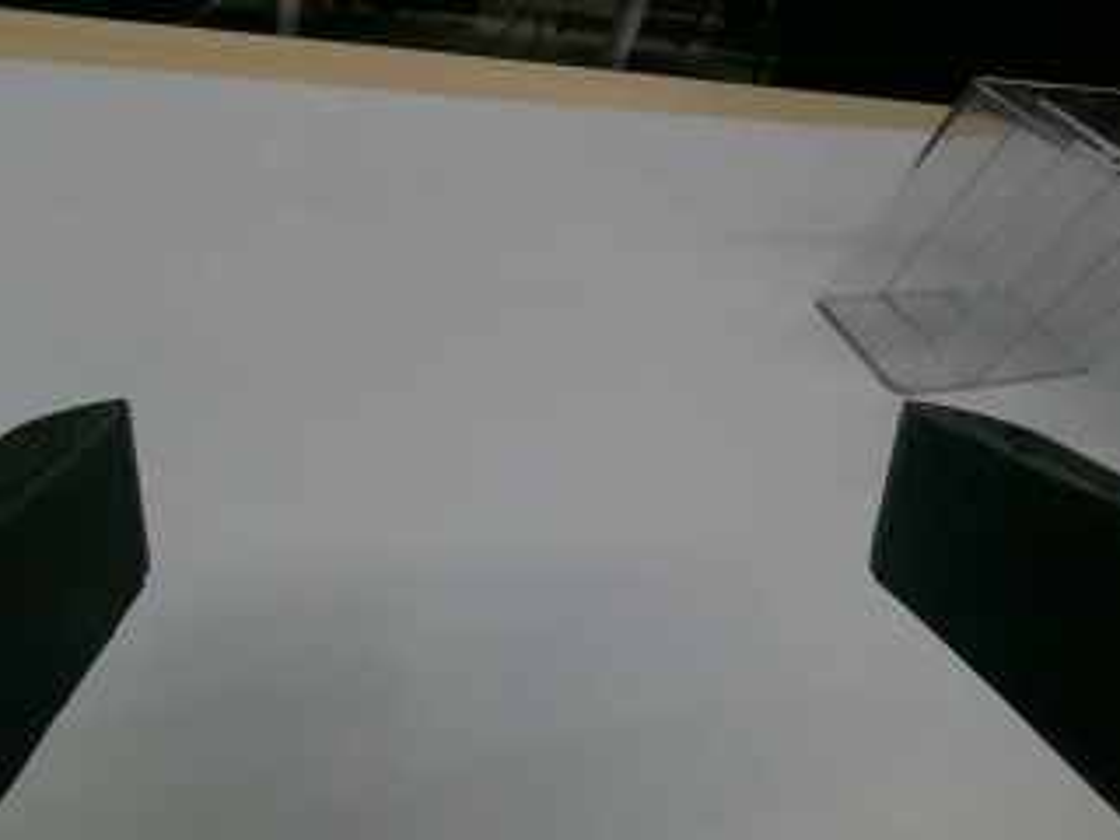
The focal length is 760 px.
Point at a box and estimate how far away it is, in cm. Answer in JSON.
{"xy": [1023, 246], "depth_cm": 25.3}
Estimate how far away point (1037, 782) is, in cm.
20.4
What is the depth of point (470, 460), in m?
0.236
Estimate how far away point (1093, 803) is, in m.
0.204
